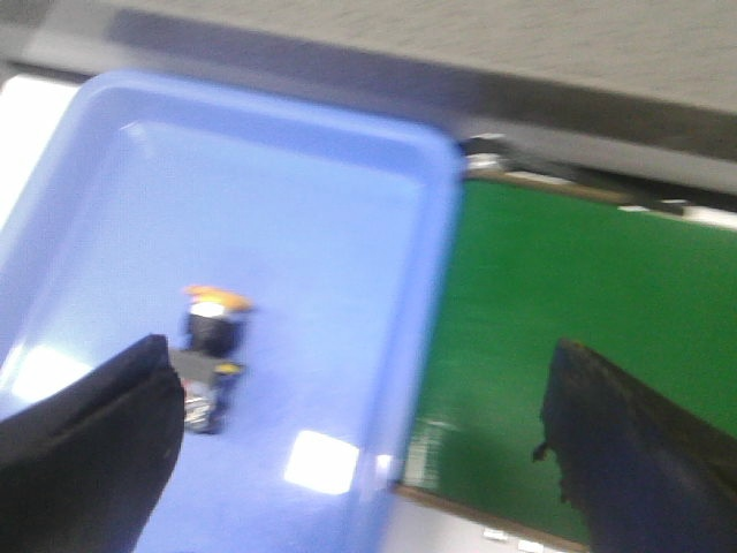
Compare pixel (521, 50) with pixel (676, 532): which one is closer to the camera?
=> pixel (676, 532)
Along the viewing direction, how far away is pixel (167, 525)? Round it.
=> 30 cm
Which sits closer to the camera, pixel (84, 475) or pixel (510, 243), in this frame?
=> pixel (84, 475)
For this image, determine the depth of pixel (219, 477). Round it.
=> 31 cm
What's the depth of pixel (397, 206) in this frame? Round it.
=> 36 cm
